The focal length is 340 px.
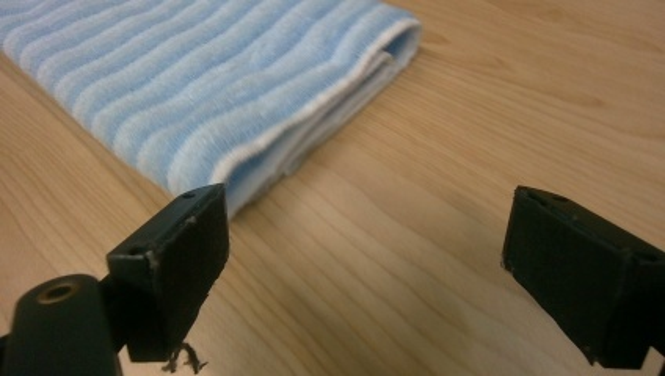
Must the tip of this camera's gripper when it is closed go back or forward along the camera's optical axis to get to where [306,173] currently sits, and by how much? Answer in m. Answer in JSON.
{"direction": "forward", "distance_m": 0.040}

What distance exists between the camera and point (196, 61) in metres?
0.169

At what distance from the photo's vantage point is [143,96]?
6.17 inches

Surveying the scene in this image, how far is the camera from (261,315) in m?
0.121

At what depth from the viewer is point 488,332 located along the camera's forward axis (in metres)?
0.115

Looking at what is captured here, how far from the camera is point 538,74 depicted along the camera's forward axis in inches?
7.05

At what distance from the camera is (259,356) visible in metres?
0.114

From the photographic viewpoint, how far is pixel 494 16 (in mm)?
207

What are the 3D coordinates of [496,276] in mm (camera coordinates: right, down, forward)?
(60, 33, 125)

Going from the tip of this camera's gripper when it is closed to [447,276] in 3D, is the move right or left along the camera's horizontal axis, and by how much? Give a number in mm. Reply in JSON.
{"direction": "right", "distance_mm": 34}

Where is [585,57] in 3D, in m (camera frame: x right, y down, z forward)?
(0.138, -0.071, 0.184)

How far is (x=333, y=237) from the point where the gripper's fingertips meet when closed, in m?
0.028

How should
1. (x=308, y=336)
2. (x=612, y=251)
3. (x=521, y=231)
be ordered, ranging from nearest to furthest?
(x=612, y=251)
(x=521, y=231)
(x=308, y=336)

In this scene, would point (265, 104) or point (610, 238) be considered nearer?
point (610, 238)

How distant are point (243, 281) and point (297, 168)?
0.176 ft

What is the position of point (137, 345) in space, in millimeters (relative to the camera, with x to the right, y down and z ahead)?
(-38, 31, 66)

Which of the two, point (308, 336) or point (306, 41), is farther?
point (306, 41)

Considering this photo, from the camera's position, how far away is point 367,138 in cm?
16.1

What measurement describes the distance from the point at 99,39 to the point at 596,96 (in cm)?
26.2

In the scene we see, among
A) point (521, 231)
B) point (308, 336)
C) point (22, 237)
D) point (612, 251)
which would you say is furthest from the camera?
point (22, 237)

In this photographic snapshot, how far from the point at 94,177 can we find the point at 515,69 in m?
0.217

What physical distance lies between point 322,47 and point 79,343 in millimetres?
152

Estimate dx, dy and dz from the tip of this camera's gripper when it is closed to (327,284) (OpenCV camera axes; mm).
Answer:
(-11, 29, 13)

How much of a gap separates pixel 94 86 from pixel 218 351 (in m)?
0.137

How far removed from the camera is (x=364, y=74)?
0.159m

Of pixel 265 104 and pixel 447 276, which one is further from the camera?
pixel 265 104

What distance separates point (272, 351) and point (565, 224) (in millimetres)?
94
